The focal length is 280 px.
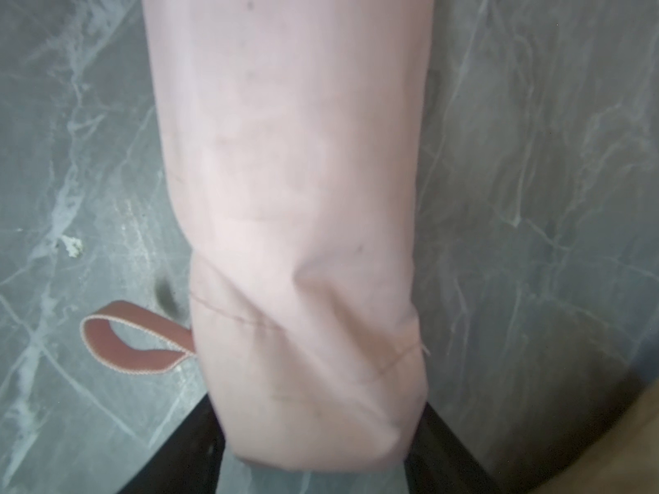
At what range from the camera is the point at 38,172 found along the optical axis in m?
0.086

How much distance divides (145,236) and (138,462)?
0.077 m

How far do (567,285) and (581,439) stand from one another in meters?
0.059

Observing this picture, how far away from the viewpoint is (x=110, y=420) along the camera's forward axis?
0.314 ft

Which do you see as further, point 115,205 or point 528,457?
point 528,457

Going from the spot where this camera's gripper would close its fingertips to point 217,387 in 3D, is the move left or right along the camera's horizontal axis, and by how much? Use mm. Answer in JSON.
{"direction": "left", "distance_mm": 22}

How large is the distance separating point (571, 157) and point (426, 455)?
10.6 cm

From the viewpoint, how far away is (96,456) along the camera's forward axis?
3.80 inches

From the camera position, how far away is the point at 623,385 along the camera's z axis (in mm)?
116

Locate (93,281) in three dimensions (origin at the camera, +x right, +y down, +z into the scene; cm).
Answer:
(-8.1, 1.1, 9.1)

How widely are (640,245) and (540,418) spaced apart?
0.072 meters

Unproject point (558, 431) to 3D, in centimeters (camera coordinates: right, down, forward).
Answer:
(8.9, 6.7, 11.5)

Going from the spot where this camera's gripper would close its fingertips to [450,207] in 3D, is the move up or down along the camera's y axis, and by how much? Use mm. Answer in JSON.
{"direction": "up", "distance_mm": 62}

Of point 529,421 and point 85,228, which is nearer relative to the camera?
point 85,228

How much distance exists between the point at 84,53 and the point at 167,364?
0.098 metres

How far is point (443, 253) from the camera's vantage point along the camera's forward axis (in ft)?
0.334

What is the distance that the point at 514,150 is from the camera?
0.102m

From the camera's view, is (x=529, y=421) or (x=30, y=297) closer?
(x=30, y=297)

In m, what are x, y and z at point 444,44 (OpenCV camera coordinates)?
(0.039, -0.064, 0.095)

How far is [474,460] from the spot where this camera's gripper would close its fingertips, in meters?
0.048

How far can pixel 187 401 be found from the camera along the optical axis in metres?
0.098

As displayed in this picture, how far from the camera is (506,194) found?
103 millimetres

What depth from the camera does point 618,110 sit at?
0.343 ft

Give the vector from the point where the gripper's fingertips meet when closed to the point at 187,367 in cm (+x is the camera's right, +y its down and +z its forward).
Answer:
(-4.6, -0.9, 0.1)

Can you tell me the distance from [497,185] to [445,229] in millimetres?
24
